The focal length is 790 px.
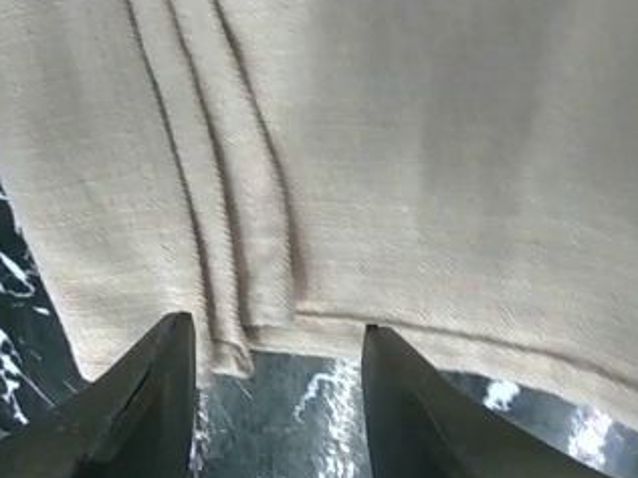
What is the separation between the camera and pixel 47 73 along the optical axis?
0.178m

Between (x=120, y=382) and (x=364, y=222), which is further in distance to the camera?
(x=364, y=222)

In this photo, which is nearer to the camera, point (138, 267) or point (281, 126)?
point (281, 126)

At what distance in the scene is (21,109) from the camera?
184 millimetres

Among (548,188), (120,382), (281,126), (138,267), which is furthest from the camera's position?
(138,267)

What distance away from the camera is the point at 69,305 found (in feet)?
0.682

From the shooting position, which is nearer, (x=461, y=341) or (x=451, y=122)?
(x=451, y=122)

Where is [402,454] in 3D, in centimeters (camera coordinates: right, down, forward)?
(1.0, 2.7, 10.0)

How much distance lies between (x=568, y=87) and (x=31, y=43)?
0.115 metres

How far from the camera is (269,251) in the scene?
18.9cm

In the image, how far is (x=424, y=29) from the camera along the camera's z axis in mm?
151

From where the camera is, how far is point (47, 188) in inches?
7.60

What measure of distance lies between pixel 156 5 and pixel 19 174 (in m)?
0.058

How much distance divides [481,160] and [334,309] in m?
0.058

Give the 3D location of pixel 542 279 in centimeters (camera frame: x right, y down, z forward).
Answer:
(4.4, 0.8, 16.0)

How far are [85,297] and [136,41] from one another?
71 millimetres

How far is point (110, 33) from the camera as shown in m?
0.171

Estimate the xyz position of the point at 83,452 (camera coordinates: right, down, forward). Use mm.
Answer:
(-25, 23, 84)

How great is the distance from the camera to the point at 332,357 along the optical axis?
8.17 inches

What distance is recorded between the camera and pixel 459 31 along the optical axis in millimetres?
147

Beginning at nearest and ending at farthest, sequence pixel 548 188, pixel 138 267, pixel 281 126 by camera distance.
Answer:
pixel 548 188 < pixel 281 126 < pixel 138 267

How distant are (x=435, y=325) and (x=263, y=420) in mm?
75
